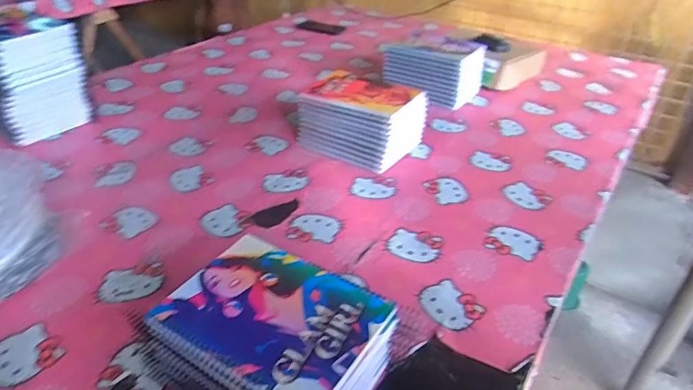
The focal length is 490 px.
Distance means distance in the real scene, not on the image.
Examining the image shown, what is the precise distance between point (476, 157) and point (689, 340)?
60.14 inches

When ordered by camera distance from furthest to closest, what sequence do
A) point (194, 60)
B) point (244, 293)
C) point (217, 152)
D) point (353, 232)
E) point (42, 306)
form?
point (194, 60) > point (217, 152) > point (353, 232) > point (42, 306) > point (244, 293)

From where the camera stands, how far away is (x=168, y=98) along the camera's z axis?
1.230 m

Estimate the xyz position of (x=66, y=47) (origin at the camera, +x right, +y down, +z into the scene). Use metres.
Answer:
(-0.573, -0.301, 0.996)

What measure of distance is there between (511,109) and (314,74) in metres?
0.516

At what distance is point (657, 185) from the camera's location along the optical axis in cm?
184.9

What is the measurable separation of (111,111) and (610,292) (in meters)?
1.891

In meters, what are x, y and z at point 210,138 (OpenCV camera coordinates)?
(-0.290, -0.121, 1.040)

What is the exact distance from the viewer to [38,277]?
0.671 m

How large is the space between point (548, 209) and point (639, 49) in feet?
4.728

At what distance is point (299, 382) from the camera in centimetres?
41.4

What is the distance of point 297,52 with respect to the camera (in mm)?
1578

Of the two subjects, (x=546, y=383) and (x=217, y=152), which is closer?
(x=217, y=152)

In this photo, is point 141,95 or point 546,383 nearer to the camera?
point 141,95

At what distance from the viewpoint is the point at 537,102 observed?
1274mm

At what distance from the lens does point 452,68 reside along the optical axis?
1153 millimetres

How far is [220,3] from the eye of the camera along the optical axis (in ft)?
8.016

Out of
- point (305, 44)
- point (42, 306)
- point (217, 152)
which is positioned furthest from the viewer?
point (305, 44)

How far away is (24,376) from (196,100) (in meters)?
0.806

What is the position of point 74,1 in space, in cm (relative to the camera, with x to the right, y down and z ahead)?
(-125.2, -89.5, 224.9)

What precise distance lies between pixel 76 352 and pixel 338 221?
0.404 meters

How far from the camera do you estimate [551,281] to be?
699 millimetres

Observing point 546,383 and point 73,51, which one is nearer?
point 73,51
